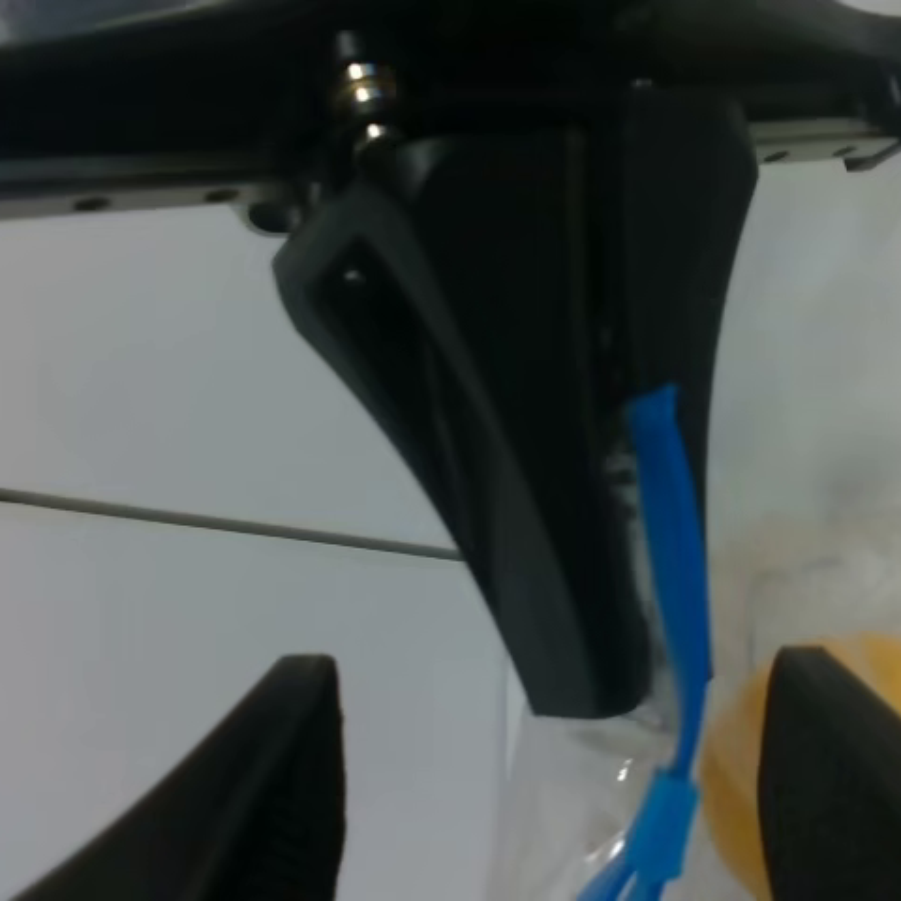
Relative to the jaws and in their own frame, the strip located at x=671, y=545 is 1.2 centimeters to the right, 2.2 centimeters up and 0.3 centimeters forward.
